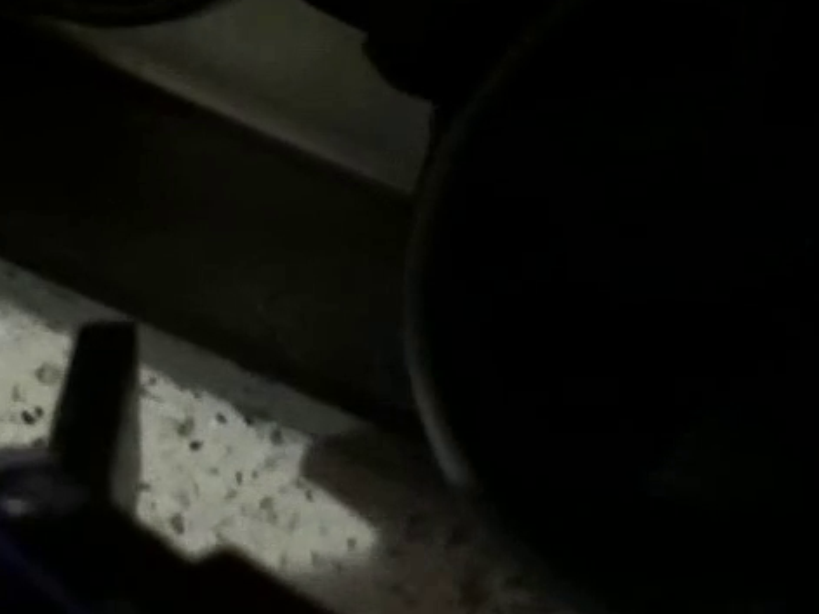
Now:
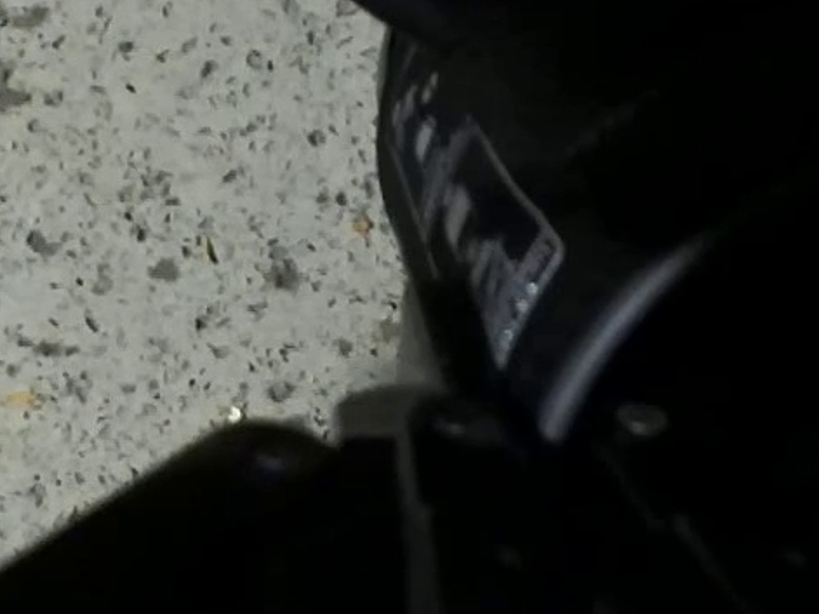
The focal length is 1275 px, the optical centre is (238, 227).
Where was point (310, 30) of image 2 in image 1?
out of view
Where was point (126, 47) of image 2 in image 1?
out of view
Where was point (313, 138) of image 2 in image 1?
out of view
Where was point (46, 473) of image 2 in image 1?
out of view
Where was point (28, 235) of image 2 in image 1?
out of view
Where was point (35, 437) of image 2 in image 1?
out of view
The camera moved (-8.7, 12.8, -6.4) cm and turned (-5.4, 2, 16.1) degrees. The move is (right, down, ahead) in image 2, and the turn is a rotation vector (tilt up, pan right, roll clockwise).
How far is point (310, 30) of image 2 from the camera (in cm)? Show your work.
Same point in image 1: out of view, so can't triangulate
Depth ≈ 29.7 cm
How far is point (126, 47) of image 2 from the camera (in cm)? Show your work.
Same point in image 1: out of view, so can't triangulate
Depth ≈ 30.2 cm
